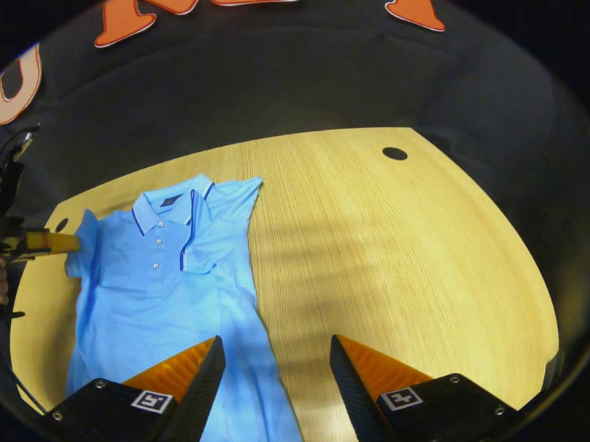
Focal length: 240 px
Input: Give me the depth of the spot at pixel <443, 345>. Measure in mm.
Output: 178 mm
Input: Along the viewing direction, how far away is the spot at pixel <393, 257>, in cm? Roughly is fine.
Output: 27 cm
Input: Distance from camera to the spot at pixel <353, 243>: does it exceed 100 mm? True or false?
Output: True
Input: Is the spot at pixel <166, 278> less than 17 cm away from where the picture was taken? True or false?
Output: False
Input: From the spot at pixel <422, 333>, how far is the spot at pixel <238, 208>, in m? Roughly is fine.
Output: 0.30 m
